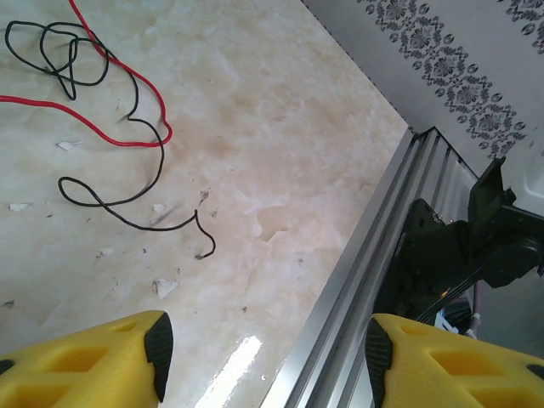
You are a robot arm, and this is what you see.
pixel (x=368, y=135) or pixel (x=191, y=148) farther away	pixel (x=368, y=135)
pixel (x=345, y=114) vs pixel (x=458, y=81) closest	pixel (x=345, y=114)
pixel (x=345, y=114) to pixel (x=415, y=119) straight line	22.8 centimetres
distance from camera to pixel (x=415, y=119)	59.5 centimetres
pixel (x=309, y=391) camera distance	24.3 centimetres
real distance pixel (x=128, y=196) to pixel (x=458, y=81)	53.8 centimetres
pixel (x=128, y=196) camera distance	23.1 centimetres
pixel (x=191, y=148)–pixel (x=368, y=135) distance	26.7 centimetres
